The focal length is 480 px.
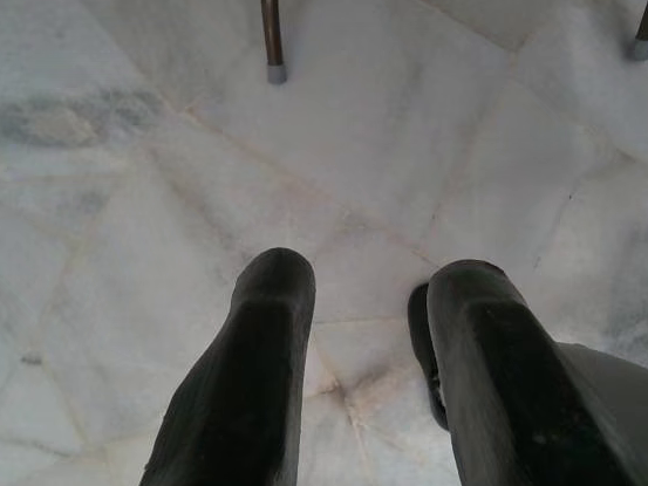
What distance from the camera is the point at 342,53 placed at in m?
0.62

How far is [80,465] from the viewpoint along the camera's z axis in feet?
2.19

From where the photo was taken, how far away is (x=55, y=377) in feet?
2.20

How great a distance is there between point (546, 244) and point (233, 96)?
453 mm

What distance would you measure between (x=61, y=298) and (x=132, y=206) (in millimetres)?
168

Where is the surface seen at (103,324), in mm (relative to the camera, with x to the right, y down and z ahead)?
(-308, 115, 661)

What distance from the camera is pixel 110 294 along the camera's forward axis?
0.66 metres

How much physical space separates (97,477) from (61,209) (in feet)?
1.26

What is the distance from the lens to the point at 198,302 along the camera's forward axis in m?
0.65

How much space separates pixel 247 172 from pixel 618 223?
1.584ft

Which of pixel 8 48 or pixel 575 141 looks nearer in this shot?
pixel 575 141

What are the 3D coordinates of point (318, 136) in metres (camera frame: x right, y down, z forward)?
(-0.008, -0.139, 0.626)

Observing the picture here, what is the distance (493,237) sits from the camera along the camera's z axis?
1.976 feet

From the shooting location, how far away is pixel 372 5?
623mm

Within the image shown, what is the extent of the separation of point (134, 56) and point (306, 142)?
10.62 inches

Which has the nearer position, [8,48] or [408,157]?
[408,157]

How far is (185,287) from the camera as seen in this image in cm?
64.6

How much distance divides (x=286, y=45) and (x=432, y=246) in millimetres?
328

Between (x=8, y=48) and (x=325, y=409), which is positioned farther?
(x=8, y=48)

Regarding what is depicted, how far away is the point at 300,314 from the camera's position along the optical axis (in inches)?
3.22

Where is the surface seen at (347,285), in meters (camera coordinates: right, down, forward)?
(0.030, 0.057, 0.622)
